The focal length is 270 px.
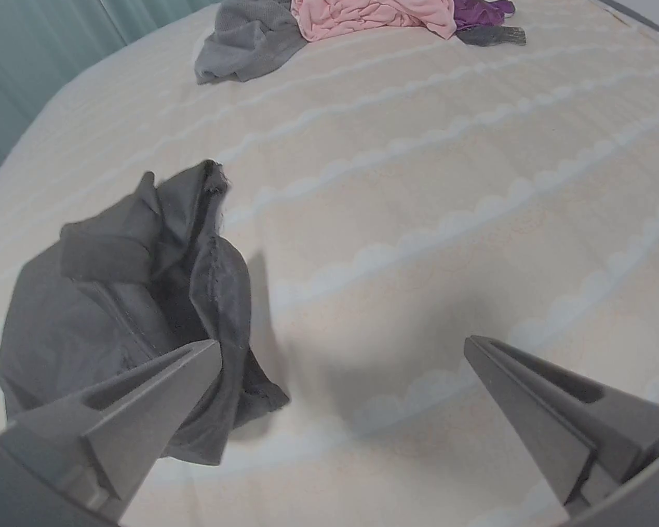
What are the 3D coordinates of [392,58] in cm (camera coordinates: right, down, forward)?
(7.5, -23.5, 25.2)

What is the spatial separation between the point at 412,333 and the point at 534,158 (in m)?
0.161

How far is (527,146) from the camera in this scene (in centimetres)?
16.8

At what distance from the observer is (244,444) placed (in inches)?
5.15

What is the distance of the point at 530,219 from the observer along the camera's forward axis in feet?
0.480

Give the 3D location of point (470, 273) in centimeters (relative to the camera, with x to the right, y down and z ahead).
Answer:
(7.9, 0.8, 14.3)

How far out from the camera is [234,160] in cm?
22.1

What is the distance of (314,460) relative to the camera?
0.400ft

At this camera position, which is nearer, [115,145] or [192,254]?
[192,254]

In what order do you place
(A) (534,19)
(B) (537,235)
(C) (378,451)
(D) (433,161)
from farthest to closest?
(A) (534,19), (D) (433,161), (B) (537,235), (C) (378,451)

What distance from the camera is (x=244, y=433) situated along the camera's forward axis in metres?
0.133

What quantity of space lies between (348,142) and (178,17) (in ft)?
5.085

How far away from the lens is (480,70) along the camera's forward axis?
0.217m

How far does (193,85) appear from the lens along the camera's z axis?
320 millimetres

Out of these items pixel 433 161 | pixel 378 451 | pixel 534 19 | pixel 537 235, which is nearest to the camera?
pixel 378 451

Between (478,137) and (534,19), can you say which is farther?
(534,19)

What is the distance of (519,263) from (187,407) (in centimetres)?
17.2

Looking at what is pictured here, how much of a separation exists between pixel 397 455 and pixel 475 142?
0.212m

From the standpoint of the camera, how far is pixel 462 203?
0.528 ft

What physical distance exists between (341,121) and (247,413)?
225 millimetres

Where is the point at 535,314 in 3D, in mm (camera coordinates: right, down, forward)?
(111, 32, 125)

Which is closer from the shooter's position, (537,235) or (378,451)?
(378,451)

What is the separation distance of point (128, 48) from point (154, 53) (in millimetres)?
505
